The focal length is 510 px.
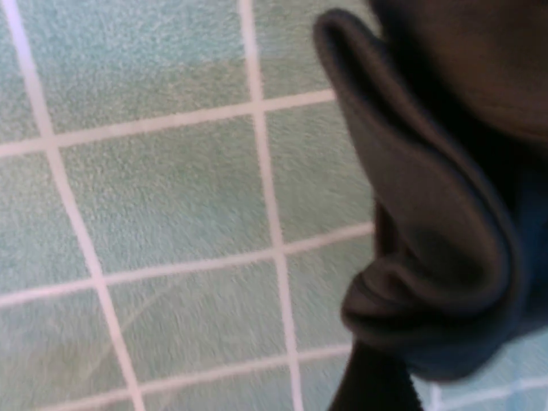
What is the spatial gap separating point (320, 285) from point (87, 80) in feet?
0.27

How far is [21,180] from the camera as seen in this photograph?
4.86 inches

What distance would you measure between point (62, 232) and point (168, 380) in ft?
0.18

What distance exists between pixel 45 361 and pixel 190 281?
0.150ft

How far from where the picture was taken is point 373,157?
0.11m

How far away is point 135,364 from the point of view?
15.2cm

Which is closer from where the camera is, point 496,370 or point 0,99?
point 0,99

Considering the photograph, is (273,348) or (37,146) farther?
(273,348)

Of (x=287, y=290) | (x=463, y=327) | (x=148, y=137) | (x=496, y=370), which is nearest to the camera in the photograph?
(x=463, y=327)

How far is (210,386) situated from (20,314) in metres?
0.06

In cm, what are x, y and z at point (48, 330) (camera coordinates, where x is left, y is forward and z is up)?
(6.1, 14.2, -3.4)

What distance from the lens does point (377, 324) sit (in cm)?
10.5

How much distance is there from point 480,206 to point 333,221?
0.05 m

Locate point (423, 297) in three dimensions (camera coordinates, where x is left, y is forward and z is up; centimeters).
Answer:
(-3.1, 10.4, -1.9)

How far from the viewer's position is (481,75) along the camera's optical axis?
8.2 cm

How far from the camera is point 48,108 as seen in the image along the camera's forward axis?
0.12 meters

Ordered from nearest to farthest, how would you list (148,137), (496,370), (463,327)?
(463,327), (148,137), (496,370)

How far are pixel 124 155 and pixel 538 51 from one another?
9.1cm

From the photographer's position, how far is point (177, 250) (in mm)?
138

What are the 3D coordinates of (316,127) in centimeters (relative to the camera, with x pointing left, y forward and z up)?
(-1.1, 13.1, 2.0)

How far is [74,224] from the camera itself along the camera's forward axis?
0.428ft

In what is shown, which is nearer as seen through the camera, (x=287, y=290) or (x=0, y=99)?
(x=0, y=99)

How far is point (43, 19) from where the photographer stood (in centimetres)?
11.0
